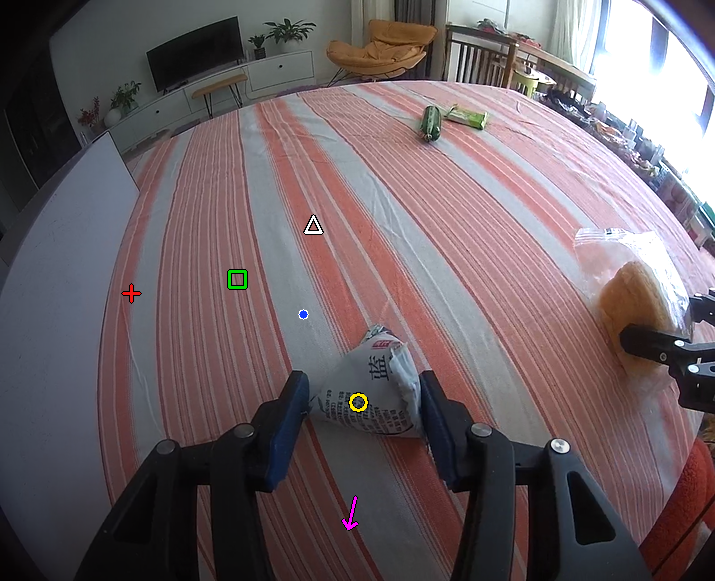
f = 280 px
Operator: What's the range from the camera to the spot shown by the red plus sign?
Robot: Around 15.6cm.
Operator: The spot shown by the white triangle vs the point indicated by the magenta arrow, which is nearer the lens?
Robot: The point indicated by the magenta arrow.
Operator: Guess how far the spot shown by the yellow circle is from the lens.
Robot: Around 10.3cm.
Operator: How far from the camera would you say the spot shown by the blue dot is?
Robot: Around 14.5cm.
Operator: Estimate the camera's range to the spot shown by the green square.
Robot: Around 15.9cm.
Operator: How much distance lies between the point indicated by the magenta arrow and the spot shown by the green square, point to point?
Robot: Around 15.0cm.
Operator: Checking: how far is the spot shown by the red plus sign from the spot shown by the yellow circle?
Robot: Around 19.0cm.
